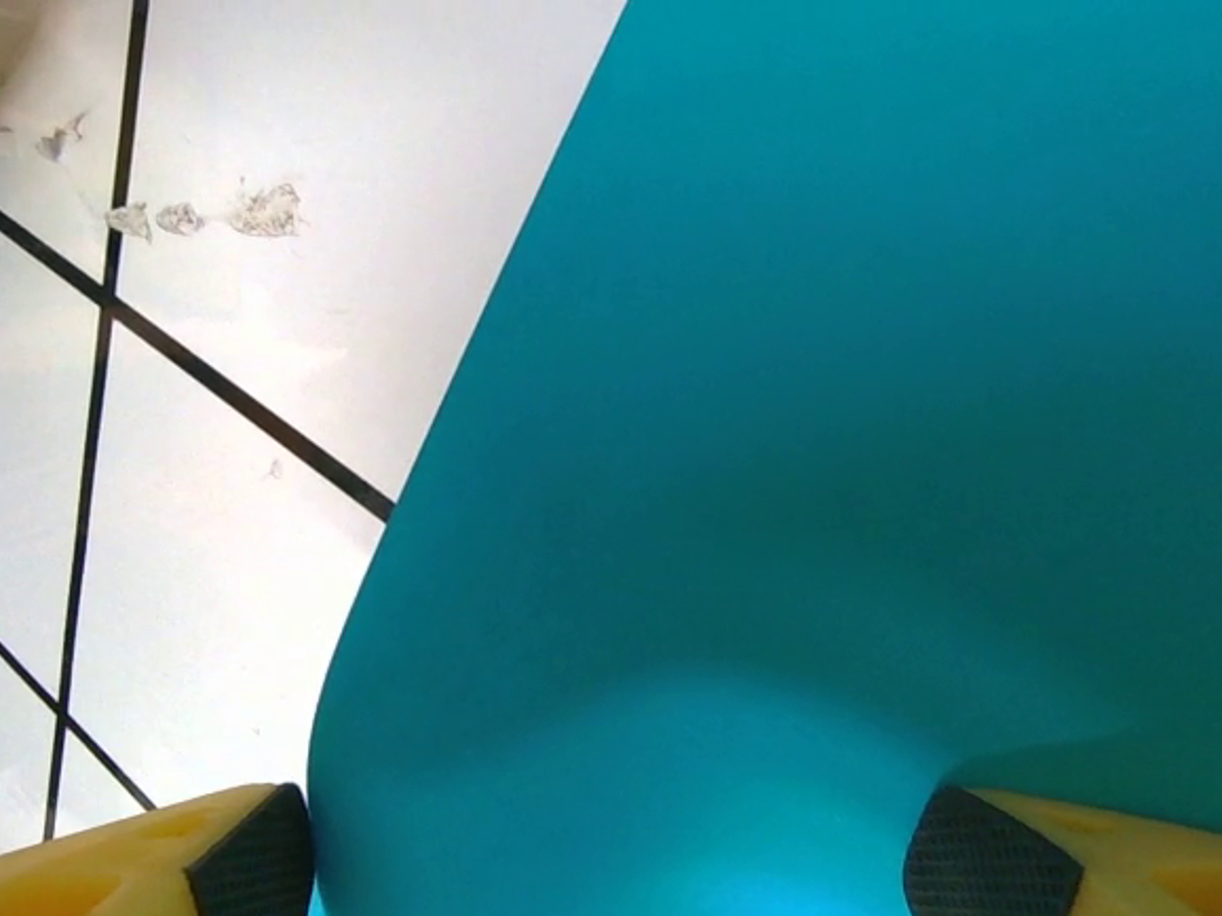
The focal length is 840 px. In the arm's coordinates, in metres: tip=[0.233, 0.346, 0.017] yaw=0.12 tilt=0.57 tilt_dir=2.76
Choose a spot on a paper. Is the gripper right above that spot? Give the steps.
Paper: at (824, 423)
Going straight down, the gripper lands at: (659, 792)
Error right in the picture ≈ 0.018 m
Error up in the picture ≈ 0.044 m
Picture right, in the arm's axes = (cos(yaw), sin(yaw)) = (cos(0.12), sin(0.12)) = (0.993, 0.120)
Picture up, in the arm's axes = (-sin(yaw), cos(yaw)) = (-0.120, 0.993)
Move = error right × picture right + error up × picture up = 0.018 × (0.993, 0.120) + 0.044 × (-0.120, 0.993) = (0.013, 0.046) m
Goal = tip + move = (0.233, 0.346) + (0.013, 0.046) = (0.246, 0.392) m
Length of the move = √(0.013² + 0.046²) = 0.048 m
Lined up (within 0.02 m)? 0.048 ≥ 0.02, so no
